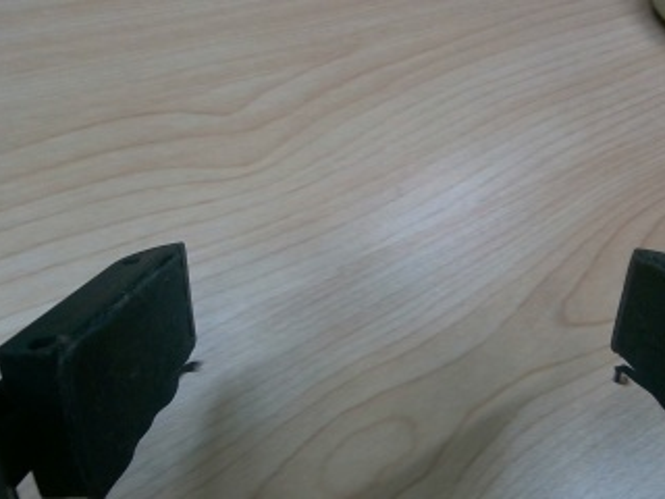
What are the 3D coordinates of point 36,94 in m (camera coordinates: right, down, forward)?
(-0.103, -0.054, 0.163)

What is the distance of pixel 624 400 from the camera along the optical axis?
0.368 feet

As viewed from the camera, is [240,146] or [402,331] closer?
[402,331]

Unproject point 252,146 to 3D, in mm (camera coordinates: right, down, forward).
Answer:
(-27, -35, 154)

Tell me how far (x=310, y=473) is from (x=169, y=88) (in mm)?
139

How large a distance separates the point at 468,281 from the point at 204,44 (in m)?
0.14

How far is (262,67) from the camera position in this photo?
0.582 feet

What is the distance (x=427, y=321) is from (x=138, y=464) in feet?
0.25

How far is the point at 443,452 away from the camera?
0.10 metres

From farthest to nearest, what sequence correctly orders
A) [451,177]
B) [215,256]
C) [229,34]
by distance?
[229,34], [451,177], [215,256]

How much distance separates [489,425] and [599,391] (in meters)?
0.03

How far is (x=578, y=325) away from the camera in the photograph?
0.12 meters

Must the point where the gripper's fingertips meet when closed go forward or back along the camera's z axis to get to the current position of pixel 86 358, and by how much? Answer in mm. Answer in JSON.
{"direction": "back", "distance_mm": 50}

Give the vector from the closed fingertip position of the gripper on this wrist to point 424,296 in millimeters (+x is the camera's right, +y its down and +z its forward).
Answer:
(9, 6, 14)

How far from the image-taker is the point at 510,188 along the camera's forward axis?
15.0 cm

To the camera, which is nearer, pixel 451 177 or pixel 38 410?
pixel 38 410

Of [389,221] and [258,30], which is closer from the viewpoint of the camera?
[389,221]

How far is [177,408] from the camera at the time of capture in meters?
0.11

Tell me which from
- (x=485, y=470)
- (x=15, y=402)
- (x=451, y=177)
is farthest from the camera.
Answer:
(x=451, y=177)

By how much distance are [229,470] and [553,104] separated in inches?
6.74

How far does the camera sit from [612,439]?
0.351 feet

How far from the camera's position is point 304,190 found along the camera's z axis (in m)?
0.14

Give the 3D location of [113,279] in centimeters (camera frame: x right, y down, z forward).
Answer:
(-3.6, 0.5, 7.6)

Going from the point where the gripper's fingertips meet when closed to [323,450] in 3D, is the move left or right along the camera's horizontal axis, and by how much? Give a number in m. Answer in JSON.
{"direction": "left", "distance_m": 0.019}

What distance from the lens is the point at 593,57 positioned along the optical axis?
19.4 centimetres

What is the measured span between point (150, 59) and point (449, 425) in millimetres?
167

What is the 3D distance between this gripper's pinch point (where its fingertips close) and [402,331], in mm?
17
